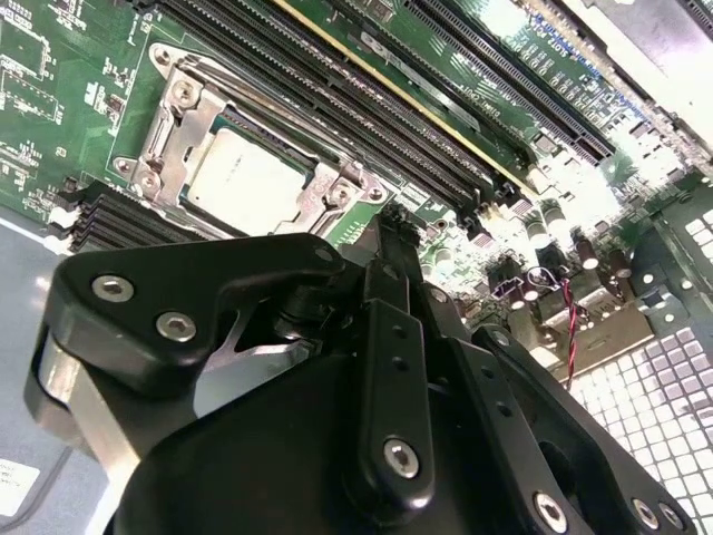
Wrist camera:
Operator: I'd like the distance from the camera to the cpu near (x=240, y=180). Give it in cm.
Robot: Estimated at 17.9cm.
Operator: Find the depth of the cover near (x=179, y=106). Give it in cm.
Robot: 16.4cm from the camera.
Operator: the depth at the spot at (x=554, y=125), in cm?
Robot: That's 14.7cm.
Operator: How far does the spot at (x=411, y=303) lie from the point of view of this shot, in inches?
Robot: It's roughly 4.8in from the lens.
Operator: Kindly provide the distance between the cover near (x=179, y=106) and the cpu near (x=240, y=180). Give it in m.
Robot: About 0.035m, straight-line.
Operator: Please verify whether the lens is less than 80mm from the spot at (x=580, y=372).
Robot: no
